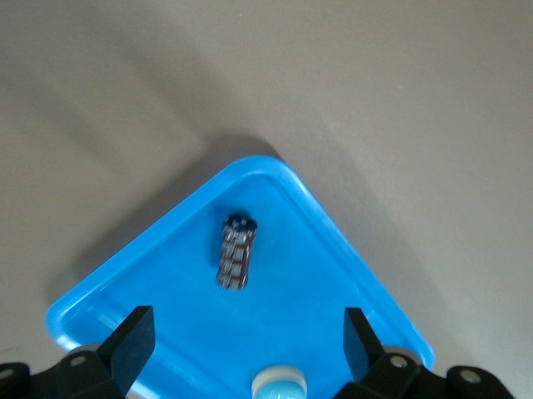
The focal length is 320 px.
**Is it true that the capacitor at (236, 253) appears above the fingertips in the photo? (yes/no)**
yes

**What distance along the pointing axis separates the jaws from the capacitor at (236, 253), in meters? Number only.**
0.106

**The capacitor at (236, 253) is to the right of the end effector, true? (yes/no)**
no

